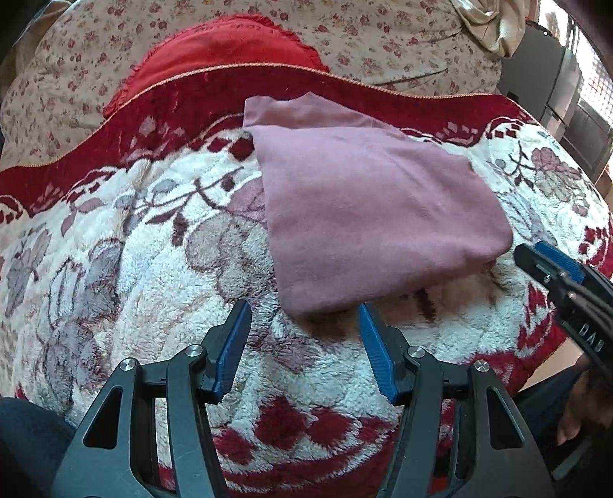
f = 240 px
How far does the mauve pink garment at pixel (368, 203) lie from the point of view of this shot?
Approx. 15.4 cm
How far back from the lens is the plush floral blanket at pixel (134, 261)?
Approx. 15.2 cm
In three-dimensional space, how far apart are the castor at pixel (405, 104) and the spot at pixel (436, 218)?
Not found
